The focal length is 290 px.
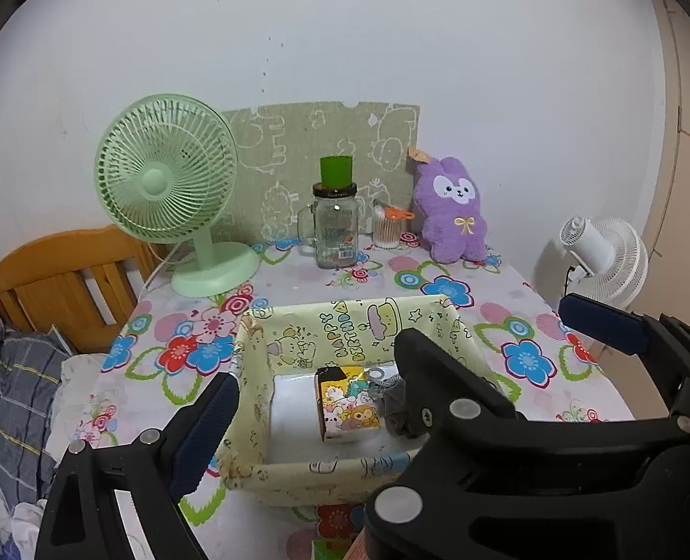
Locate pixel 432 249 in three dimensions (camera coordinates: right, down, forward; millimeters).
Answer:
(163, -57, 533)

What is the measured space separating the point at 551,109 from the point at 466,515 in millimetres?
838

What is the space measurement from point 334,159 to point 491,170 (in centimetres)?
39.8

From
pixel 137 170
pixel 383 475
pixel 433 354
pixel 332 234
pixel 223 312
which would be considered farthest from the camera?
pixel 332 234

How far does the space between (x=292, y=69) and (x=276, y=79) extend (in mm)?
36

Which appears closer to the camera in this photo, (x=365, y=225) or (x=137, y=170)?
(x=137, y=170)

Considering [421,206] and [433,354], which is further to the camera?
[421,206]

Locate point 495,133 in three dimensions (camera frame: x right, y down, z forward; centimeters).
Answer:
(33.7, -33.8, 54.4)

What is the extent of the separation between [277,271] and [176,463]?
0.454 meters

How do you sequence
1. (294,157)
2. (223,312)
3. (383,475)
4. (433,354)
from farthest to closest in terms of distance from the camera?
(294,157) > (223,312) > (383,475) > (433,354)

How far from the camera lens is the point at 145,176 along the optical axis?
0.938ft

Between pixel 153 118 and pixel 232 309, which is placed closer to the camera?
pixel 153 118

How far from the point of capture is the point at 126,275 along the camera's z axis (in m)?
0.578

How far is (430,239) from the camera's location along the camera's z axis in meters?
0.529

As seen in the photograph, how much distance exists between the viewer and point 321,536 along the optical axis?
0.167 metres

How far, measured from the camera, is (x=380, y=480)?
15.3 cm

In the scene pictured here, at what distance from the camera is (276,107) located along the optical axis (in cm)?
47.3

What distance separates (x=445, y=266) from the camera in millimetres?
515

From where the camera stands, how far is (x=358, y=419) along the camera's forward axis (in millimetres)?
234

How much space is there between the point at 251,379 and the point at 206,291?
0.277 m

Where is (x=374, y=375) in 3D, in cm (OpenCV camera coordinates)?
(2.9, 9.6, 28.3)

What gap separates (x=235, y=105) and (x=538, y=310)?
2.114ft

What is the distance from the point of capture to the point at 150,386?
288 mm
